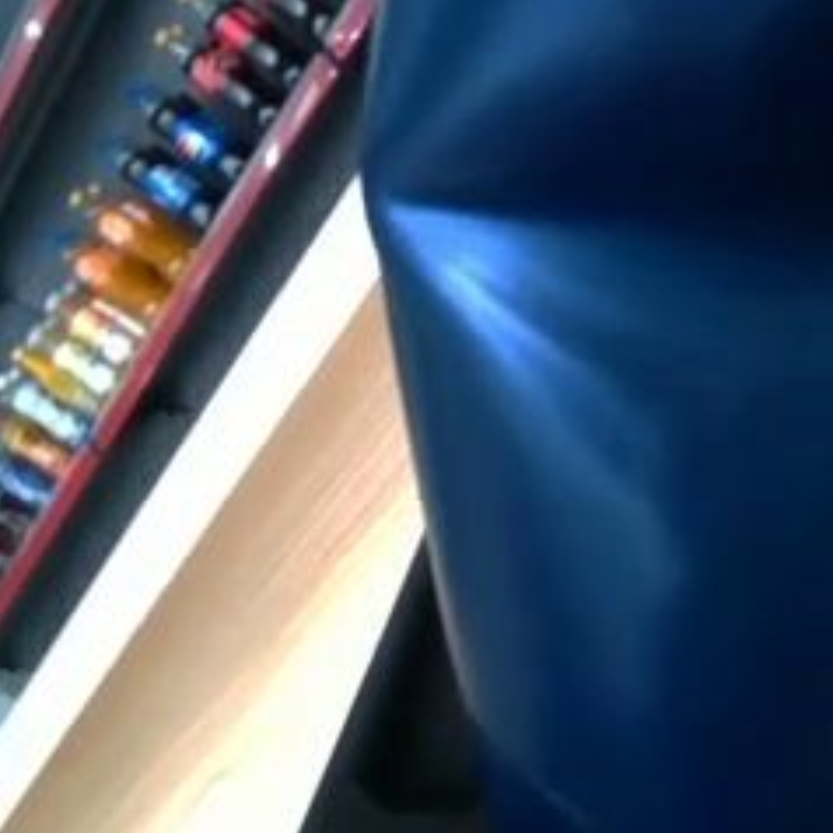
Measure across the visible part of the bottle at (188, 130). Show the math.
Real size ~ 20.1 cm
Opposite edges: (143, 85), (234, 177)
Apparent size = sqrt((234 - 143)**2 + (177 - 85)**2) = 129 px
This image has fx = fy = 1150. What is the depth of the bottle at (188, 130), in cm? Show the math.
Distance = focal length * real size / apparent size = 1150 * 20.1 / 129 = 179.2 cm
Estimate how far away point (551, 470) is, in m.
0.053
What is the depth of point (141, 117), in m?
1.753
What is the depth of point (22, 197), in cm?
183.7
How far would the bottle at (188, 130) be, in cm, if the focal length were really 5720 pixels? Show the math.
Distance = focal length * real size / apparent size = 5720 * 20.1 / 129 = 891.3 cm
